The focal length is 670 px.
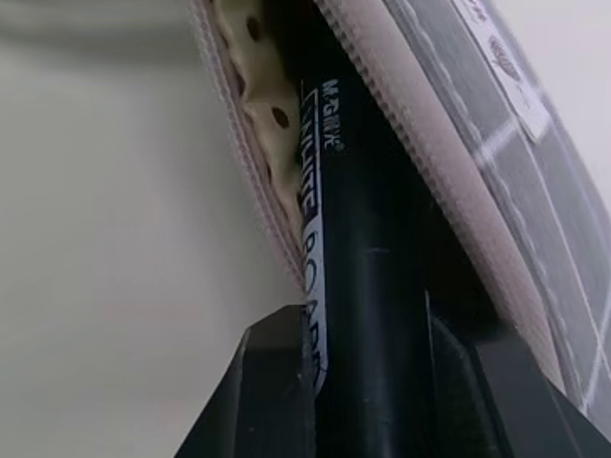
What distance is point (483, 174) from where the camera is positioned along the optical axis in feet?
0.275

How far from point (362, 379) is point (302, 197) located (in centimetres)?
3.4

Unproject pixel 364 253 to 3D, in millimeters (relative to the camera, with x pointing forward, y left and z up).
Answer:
(89, -8, -3)

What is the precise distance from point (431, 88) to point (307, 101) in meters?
0.024

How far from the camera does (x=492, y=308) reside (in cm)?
8.7

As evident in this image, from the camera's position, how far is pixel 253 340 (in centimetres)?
8.5

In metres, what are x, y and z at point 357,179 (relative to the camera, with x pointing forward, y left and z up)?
(0.095, -0.007, 0.007)

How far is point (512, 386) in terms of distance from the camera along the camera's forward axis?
7.0 centimetres

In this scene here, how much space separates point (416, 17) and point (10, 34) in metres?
0.101

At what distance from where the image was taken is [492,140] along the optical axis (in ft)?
0.292

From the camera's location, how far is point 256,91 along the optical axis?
4.16 inches

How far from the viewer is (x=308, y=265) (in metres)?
0.096

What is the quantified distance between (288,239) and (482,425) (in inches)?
1.89

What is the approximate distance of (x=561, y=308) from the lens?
0.298 ft

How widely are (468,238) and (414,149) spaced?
1.3 centimetres

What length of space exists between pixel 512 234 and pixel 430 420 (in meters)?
0.026

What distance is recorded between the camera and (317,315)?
0.090m

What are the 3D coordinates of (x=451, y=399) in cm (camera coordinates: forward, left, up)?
(7.5, -1.7, -2.0)
